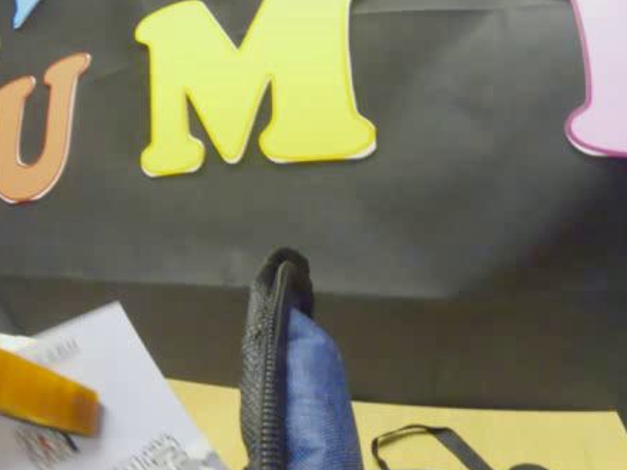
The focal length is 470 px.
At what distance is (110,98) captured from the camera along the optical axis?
69.7 cm

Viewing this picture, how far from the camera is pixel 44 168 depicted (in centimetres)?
76.3

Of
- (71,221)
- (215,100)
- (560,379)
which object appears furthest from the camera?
(71,221)

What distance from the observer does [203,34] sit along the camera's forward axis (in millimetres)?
630

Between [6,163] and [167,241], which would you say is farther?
[6,163]

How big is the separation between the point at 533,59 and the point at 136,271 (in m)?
0.646

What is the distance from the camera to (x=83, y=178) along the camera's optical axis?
731mm

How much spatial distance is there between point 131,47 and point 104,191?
0.906ft

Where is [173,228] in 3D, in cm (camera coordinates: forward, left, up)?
(67.3, 20.5, 1.9)

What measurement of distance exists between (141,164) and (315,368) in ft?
2.169

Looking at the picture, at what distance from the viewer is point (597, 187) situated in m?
0.465

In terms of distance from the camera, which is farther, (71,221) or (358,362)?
(71,221)

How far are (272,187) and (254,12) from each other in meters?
0.298

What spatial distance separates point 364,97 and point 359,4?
15.5cm

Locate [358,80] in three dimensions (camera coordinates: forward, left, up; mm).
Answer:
(561, -51, 224)

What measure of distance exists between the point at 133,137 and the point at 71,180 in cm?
15.8

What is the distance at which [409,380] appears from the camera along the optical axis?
1.923 ft

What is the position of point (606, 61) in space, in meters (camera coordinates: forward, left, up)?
(0.435, -0.320, 0.253)

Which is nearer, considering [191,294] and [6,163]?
[191,294]

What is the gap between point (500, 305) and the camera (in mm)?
527

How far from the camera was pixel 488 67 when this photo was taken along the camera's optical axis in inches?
19.68

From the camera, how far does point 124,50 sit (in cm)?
68.3

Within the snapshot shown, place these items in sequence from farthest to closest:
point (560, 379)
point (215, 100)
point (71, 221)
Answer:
point (71, 221) > point (215, 100) > point (560, 379)
